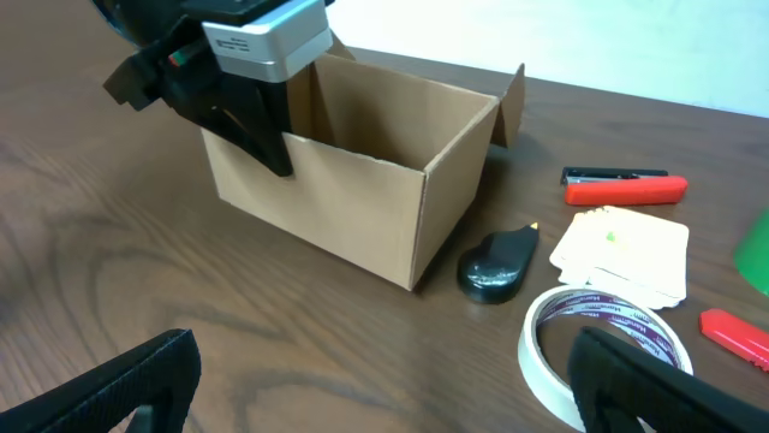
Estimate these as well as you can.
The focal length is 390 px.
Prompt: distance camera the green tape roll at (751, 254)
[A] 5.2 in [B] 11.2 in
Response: [B]

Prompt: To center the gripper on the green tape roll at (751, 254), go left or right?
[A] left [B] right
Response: [B]

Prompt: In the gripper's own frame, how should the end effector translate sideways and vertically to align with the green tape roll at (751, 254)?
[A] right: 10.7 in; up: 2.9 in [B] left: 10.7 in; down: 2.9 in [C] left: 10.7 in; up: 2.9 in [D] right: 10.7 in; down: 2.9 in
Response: [D]

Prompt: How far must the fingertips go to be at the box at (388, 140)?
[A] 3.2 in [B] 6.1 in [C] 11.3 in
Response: [C]

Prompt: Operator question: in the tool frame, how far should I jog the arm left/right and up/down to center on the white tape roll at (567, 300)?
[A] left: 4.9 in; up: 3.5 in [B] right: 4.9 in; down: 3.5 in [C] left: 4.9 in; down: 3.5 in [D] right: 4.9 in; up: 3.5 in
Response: [B]

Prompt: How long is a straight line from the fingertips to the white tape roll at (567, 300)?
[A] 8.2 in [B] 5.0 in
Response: [A]

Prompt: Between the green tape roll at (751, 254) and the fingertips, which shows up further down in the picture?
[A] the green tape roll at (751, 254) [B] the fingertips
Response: [B]

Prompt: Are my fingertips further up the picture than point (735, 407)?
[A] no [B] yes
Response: [B]

